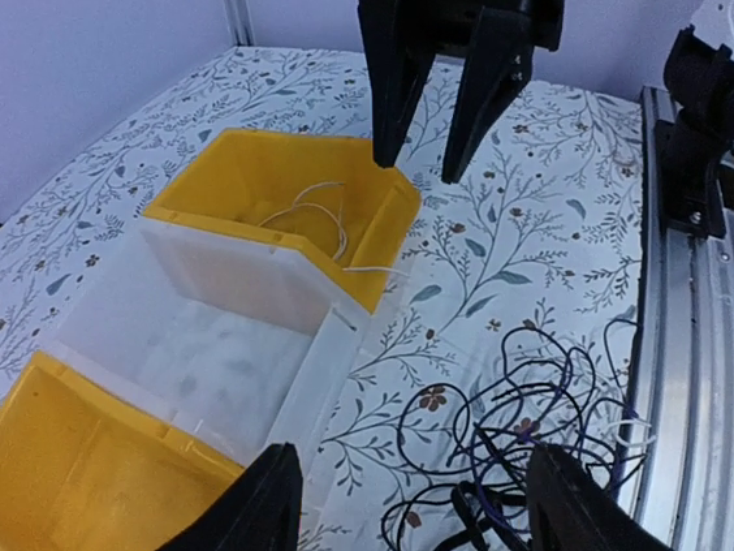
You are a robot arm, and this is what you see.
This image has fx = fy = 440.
How far are the tips of the gripper jaws from the yellow plastic bin @ 250,176?
Estimated at 13.5 inches.
I need to center on the translucent white plastic bin @ 221,335. Shift left or right?
For the translucent white plastic bin @ 221,335, it's left.
Distance the end effector must still advance to draw level with the translucent white plastic bin @ 221,335?
Around 7.0 inches to go.
